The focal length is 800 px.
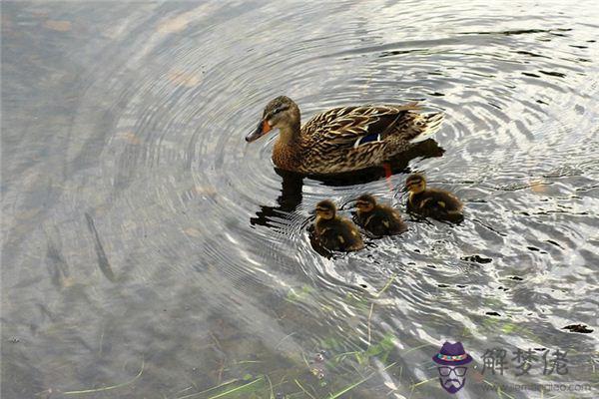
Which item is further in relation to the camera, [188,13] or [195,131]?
[188,13]

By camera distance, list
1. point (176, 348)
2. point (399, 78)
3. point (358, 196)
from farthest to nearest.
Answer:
point (399, 78), point (358, 196), point (176, 348)

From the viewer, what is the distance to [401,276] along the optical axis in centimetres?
469

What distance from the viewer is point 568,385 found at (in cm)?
390

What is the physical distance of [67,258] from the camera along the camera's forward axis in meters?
5.14

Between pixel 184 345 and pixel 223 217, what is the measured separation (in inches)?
47.6

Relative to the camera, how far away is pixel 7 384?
4324mm

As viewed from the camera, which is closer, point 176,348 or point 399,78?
point 176,348

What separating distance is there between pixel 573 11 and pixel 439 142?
2.36 m

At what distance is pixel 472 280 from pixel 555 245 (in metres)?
0.60

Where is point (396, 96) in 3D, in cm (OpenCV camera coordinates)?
(81, -86, 671)

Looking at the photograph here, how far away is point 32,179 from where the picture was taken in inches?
231

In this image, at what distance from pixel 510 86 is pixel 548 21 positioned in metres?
1.17

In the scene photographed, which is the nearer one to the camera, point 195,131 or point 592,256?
point 592,256

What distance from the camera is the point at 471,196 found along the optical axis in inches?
211

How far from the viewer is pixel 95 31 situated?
7441 mm

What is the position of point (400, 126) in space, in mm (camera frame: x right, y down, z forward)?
(786, -569, 6227)

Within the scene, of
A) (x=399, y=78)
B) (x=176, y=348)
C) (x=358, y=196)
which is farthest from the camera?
(x=399, y=78)

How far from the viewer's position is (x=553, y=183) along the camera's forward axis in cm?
537

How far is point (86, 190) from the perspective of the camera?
226 inches

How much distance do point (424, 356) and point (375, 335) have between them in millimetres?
302

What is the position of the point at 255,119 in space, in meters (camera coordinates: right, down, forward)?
(-0.36, -0.66, 6.55)

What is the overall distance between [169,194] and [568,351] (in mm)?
2932
